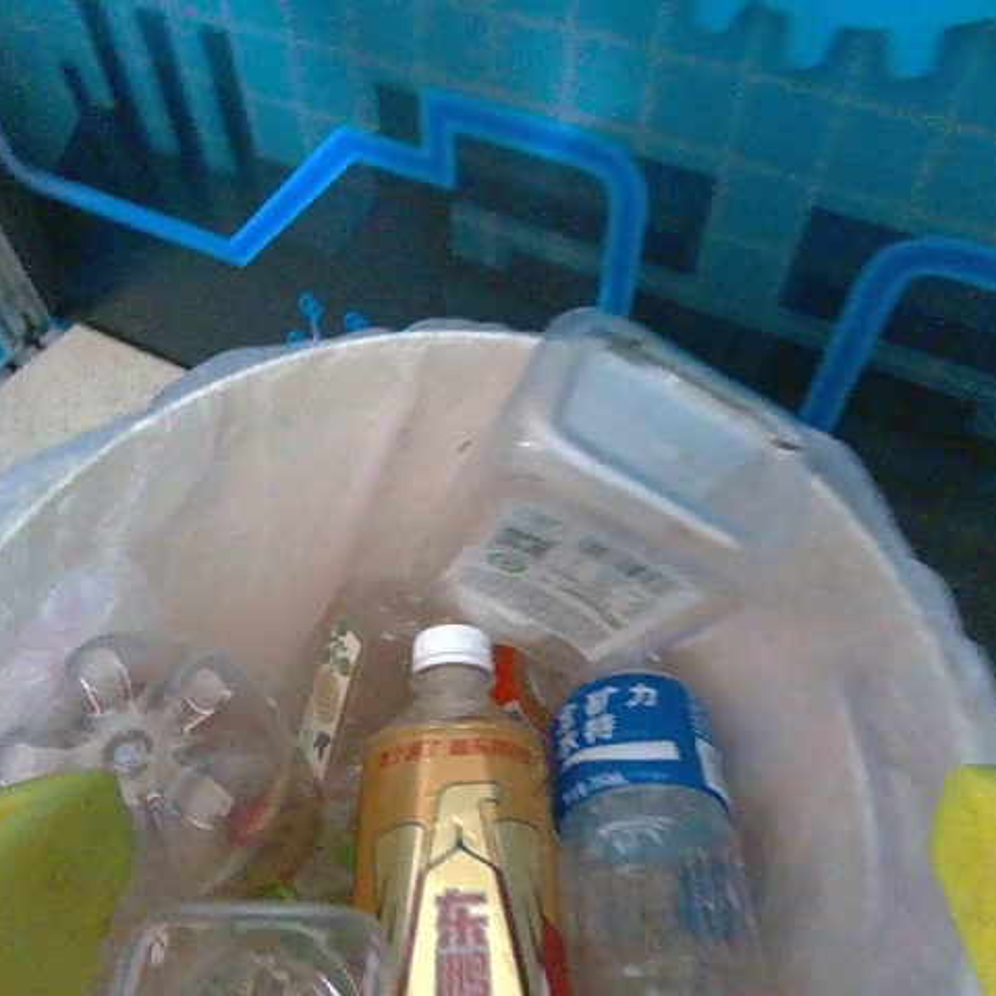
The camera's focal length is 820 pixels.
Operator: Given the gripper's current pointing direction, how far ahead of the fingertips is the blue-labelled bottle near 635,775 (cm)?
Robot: 13.7 cm
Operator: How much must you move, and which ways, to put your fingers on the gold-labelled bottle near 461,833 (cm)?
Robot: Left: 1.8 cm; down: 12.3 cm; forward: 10.6 cm
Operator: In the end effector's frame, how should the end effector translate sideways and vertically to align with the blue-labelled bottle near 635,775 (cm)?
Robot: Right: 3.8 cm; down: 12.9 cm
